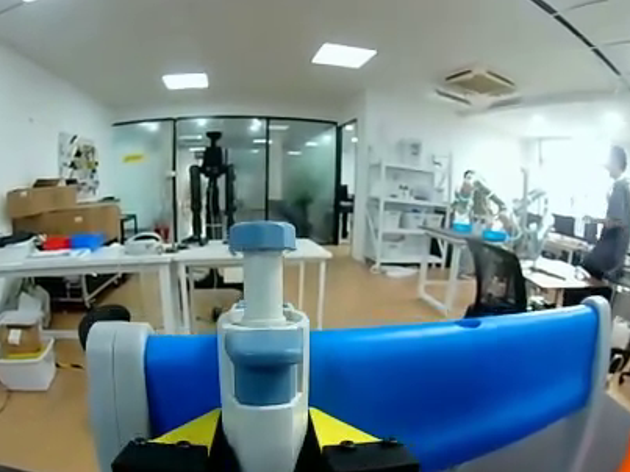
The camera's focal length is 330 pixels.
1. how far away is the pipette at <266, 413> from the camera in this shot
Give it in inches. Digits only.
2.9
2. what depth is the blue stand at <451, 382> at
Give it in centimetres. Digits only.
12.0
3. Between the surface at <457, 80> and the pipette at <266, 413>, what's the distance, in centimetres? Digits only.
439.6
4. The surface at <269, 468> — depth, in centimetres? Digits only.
7.4
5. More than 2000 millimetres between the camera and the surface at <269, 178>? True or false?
true
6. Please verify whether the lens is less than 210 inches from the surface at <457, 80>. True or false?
true
